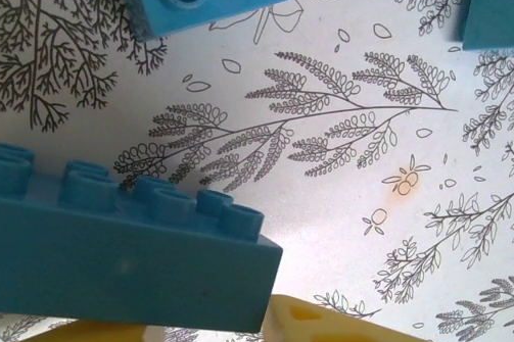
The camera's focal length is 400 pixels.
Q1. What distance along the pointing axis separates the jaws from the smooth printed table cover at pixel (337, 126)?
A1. 1.6 inches

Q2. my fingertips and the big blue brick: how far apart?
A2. 1.5 inches

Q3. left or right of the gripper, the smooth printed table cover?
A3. Right

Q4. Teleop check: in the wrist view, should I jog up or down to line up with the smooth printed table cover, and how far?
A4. 1.2 inches up

